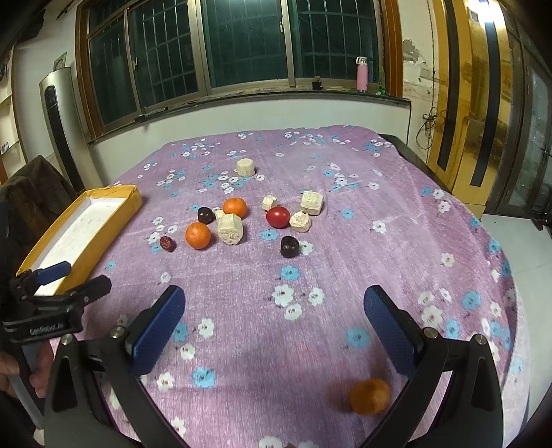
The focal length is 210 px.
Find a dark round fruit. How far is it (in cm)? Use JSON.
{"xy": [290, 247], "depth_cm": 24.0}
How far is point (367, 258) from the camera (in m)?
0.225
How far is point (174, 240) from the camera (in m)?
0.286
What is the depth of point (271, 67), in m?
1.103
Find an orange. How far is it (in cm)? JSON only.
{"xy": [198, 234], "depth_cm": 25.6}
